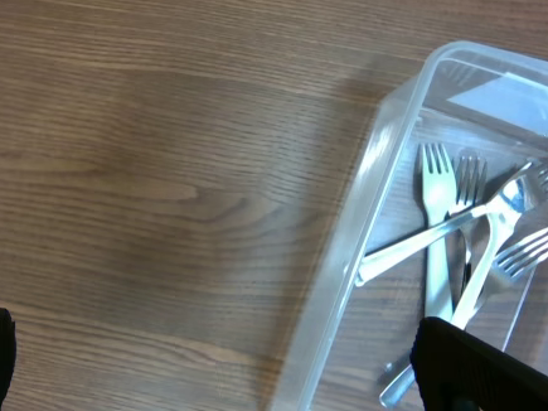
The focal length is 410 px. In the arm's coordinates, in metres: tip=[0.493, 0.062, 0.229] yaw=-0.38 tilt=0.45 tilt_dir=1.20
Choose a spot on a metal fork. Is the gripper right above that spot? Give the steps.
Metal fork: pixel (519, 259)
Spot straight below the gripper: (217, 226)
Error right in the picture ≈ 0.242 m
Error up in the picture ≈ -0.023 m
Picture right, in the arm's axes = (cos(yaw), sin(yaw)) = (cos(-0.38), sin(-0.38)) = (0.929, -0.371)
Picture up, in the arm's axes = (-sin(yaw), cos(yaw)) = (0.371, 0.929)
Move = error right × picture right + error up × picture up = 0.242 × (0.929, -0.371) + (-0.023) × (0.371, 0.929) = (0.216, -0.111) m
Goal = tip + move = (0.493, 0.062) + (0.216, -0.111) = (0.709, -0.049) m
Length of the move = √(0.216² + (-0.111)²) = 0.243 m
Lined up (within 0.02 m)? 0.243 ≥ 0.02, so no
